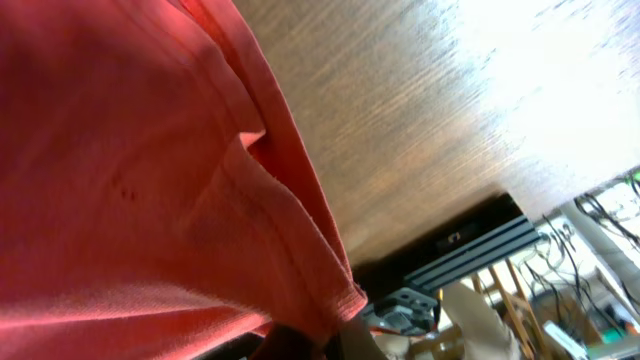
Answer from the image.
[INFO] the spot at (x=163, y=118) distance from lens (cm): 13.4
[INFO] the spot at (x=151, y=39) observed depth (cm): 12.1
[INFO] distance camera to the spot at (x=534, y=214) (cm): 26.8
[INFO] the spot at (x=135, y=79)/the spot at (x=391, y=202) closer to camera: spot at (x=135, y=79)
